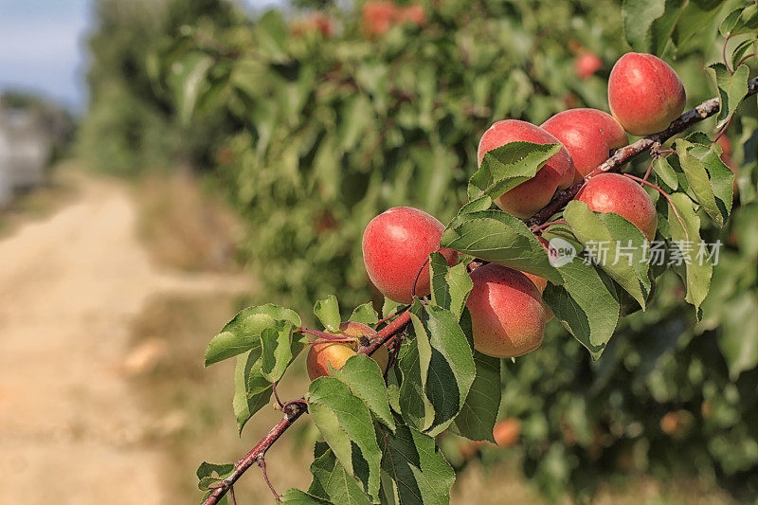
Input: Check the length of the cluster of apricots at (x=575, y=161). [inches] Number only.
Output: 10.0
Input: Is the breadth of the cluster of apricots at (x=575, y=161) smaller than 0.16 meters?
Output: Yes
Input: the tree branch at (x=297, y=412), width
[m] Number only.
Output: 0.009
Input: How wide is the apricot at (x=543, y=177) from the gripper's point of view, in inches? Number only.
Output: 1.9
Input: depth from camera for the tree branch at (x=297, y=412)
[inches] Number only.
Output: 21.1
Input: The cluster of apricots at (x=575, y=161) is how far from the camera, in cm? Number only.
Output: 60.3
